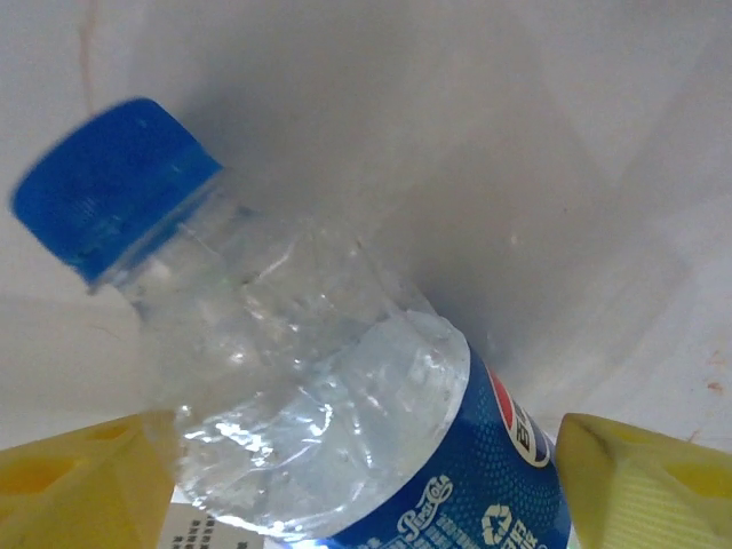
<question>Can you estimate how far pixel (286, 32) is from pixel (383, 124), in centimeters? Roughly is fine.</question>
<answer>3 centimeters</answer>
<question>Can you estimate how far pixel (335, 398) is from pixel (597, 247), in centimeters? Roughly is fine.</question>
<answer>8 centimeters</answer>
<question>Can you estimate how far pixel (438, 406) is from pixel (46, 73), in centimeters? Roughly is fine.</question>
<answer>10 centimeters</answer>
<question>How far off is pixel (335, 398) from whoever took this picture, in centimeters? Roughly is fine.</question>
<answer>7 centimeters</answer>
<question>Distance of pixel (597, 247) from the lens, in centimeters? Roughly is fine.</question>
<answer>11 centimeters</answer>
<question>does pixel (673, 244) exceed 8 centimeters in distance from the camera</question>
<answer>Yes</answer>
